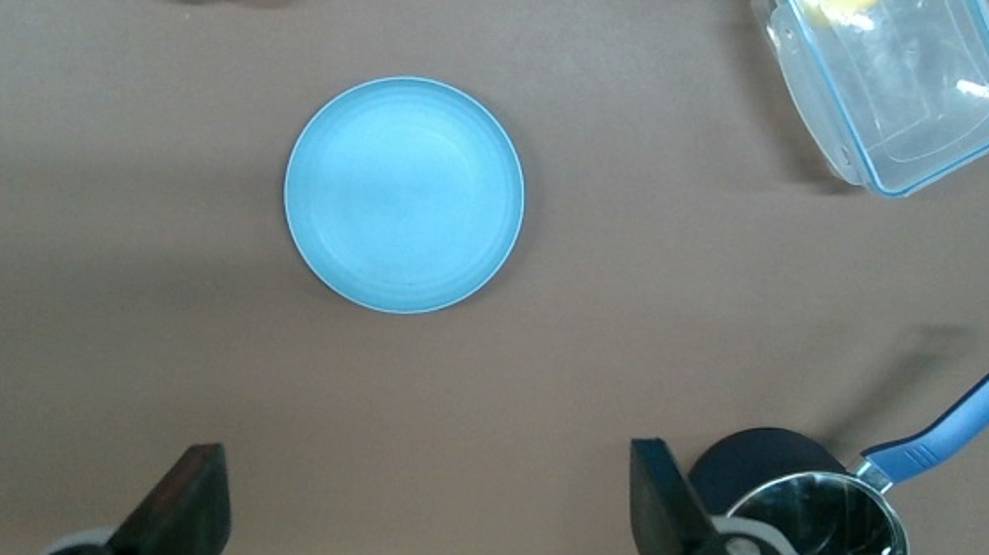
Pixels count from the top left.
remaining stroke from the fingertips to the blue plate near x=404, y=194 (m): 0.43
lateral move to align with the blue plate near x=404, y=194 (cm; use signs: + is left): 5
